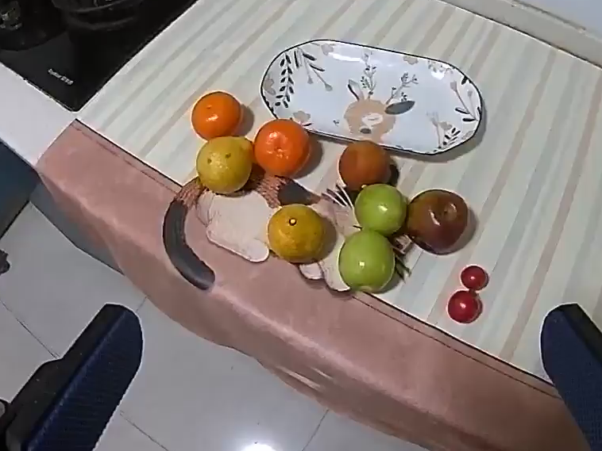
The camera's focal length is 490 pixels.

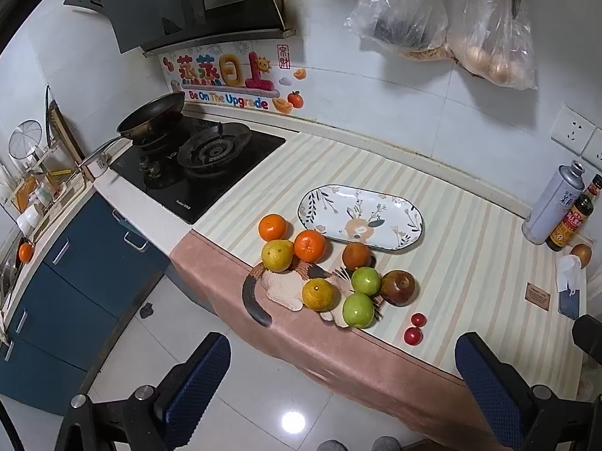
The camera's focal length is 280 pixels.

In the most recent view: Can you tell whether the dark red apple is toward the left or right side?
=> right
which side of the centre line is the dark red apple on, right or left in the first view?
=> right
